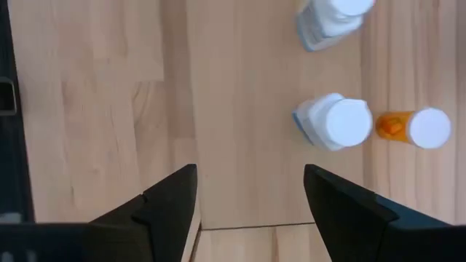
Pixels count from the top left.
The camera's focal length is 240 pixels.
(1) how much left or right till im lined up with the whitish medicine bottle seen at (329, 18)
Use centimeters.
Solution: 7.3 centimeters to the right.
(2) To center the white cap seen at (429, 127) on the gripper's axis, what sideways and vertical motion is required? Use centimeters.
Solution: 20.7 centimeters to the right, then 2.9 centimeters down.
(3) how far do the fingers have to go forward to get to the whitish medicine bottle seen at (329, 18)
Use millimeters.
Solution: 126 millimeters.
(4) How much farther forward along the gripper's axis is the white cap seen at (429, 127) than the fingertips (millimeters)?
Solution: 147 millimeters.
